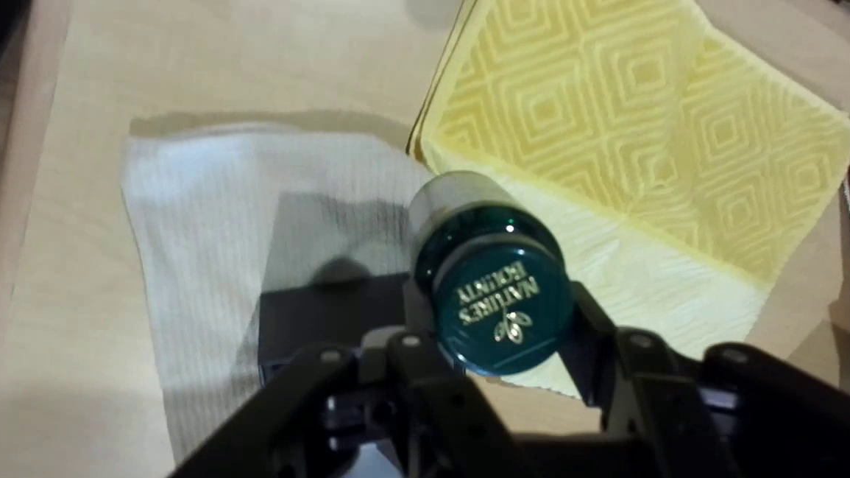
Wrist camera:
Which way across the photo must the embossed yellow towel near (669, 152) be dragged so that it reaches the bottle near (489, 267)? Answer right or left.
Left
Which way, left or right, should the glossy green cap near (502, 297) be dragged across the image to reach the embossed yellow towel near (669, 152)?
Right
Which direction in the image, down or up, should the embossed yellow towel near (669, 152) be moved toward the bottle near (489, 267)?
Down
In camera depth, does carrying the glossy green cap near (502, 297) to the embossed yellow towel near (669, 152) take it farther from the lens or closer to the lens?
Farther
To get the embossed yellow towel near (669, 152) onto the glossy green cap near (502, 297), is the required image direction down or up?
Down
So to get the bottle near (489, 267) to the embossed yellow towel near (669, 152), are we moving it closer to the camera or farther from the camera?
Farther
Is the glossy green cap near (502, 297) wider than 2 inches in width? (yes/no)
No
